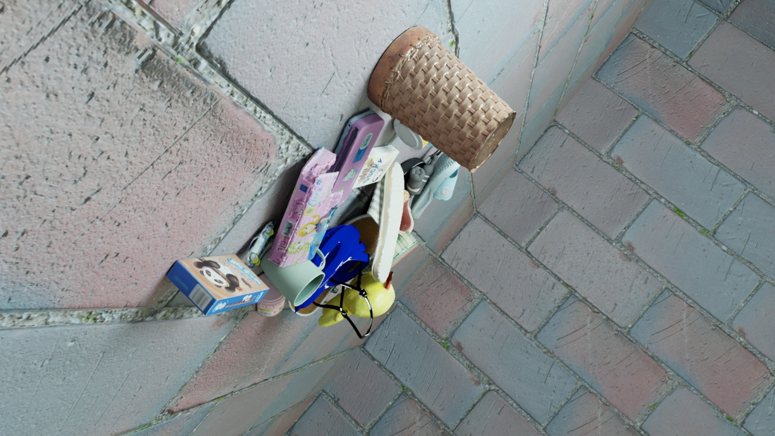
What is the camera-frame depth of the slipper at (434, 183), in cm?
142.9
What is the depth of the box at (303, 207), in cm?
94.7
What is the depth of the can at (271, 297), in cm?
110.7
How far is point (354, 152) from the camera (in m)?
0.98
